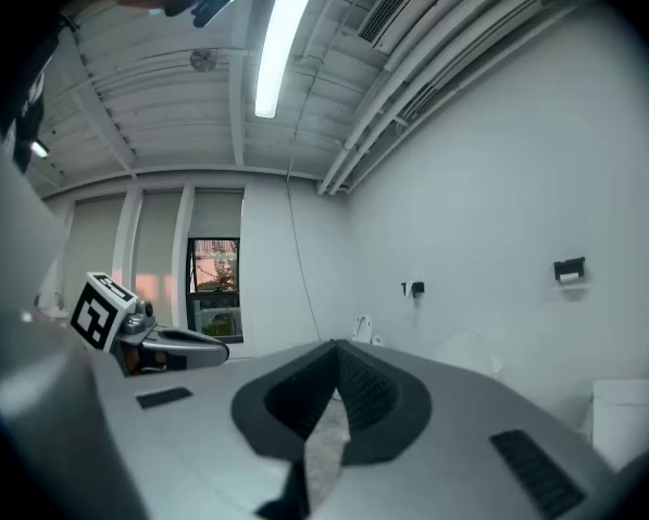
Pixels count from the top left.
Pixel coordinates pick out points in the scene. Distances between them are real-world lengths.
the spot at 256,198 distance from the spot at 374,337 - 2.32 meters
the spot at 242,211 distance from the spot at 212,289 - 1.21 meters
the spot at 342,292 distance from the spot at 437,135 - 2.12 meters
sensor-to-spot at 437,135 distance - 1.04 meters
foreground pick, the spot at 374,337 vs the spot at 242,211 - The spot at 374,337
distance from camera to the spot at 256,198 - 2.19 meters
the spot at 342,292 distance from viewpoint - 2.29 meters
